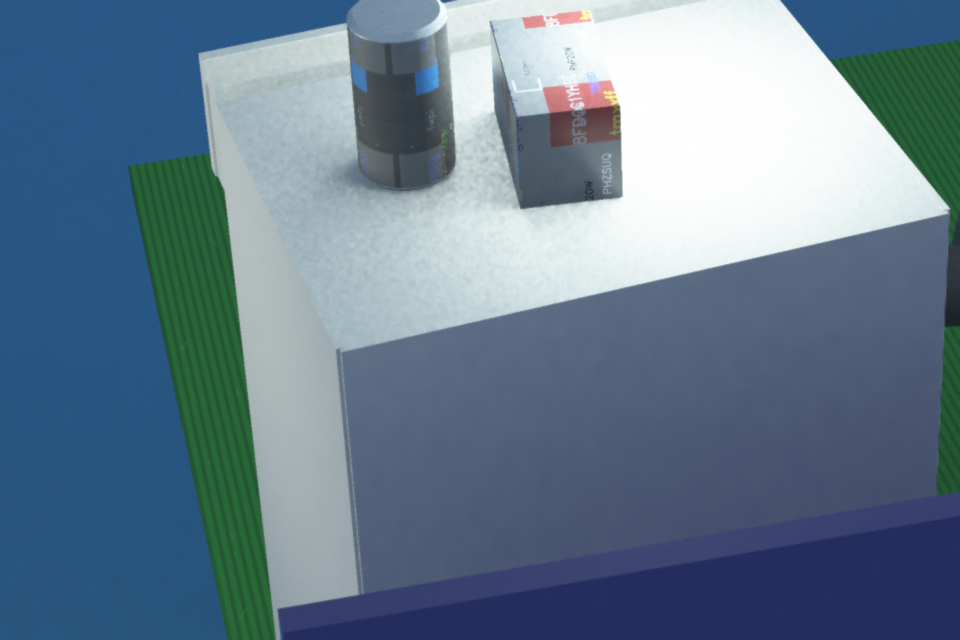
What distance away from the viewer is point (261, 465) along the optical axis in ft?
7.778

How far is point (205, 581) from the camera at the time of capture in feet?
11.962

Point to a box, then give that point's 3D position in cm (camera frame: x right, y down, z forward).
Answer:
(556,109), at (5.0, -13.7, 204.2)

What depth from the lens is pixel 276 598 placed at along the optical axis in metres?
2.449

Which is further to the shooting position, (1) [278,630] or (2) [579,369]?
(1) [278,630]

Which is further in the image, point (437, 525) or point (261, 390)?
point (261, 390)

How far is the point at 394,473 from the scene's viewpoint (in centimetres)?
202.8

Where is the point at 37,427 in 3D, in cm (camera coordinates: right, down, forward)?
(-54.8, 13.3, 389.9)

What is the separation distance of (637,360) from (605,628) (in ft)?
1.150

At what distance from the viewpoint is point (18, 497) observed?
378.9 cm

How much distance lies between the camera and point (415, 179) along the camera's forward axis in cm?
209.4

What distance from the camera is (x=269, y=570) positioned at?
245.2cm

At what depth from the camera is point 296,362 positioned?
211.5 centimetres

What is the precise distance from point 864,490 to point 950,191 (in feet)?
3.083

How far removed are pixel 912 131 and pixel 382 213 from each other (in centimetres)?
117.7

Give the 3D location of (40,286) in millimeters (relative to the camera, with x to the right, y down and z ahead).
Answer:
(-579, -44, 4146)

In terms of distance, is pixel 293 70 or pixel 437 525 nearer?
pixel 437 525

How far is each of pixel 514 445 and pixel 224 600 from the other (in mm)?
634
